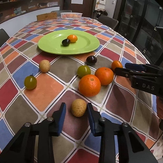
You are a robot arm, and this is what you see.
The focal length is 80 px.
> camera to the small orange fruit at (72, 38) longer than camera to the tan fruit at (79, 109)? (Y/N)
Y
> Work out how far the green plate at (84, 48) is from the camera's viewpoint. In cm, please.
21.6 cm
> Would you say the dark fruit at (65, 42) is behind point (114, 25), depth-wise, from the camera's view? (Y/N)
N
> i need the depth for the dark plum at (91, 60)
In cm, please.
18.3 cm
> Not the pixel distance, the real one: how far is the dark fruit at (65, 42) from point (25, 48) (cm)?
17.0 cm
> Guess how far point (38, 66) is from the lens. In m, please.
0.173 m
